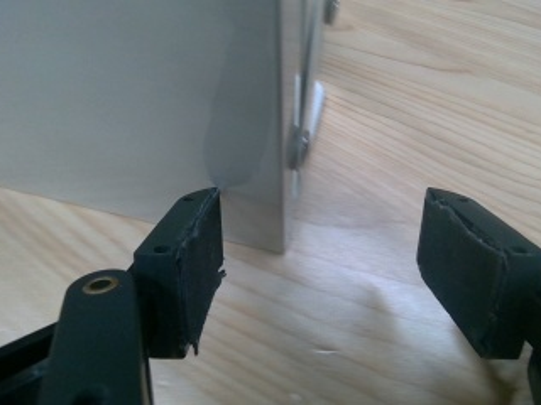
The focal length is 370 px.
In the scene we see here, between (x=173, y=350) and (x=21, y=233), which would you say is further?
(x=21, y=233)

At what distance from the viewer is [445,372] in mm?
110

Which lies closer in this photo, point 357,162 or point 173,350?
point 173,350

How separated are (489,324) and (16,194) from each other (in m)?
0.165

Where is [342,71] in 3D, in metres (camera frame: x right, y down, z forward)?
(0.036, -0.064, 0.179)

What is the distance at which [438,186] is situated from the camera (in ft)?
0.472

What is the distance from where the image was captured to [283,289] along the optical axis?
126 millimetres

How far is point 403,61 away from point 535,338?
153 mm

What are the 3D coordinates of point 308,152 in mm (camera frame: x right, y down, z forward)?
(16, -21, 154)

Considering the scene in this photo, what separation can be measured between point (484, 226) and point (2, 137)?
0.130 metres

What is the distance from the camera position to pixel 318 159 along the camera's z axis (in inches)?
6.01

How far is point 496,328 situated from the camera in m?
0.068

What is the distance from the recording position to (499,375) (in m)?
0.109

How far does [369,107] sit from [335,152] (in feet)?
0.104

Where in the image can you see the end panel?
(105,102)

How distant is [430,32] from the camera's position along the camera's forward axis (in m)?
0.192

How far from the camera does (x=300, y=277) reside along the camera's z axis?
127mm
